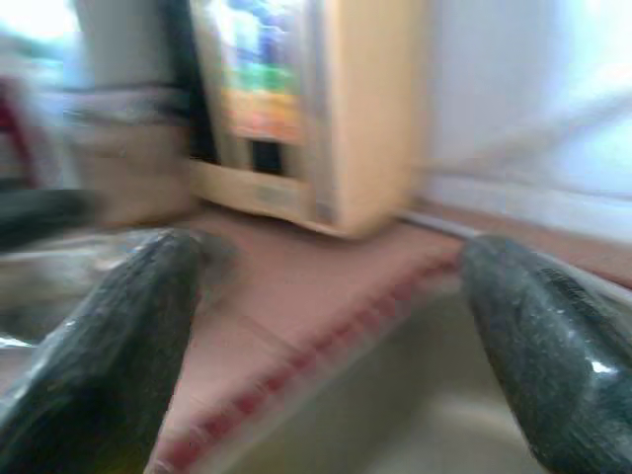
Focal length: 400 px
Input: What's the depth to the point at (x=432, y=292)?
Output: About 31.6 centimetres.
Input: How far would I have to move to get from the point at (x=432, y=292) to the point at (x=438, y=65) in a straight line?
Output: About 22.6 centimetres, straight-line.
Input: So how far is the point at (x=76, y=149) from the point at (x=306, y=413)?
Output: About 32.9 centimetres apart.
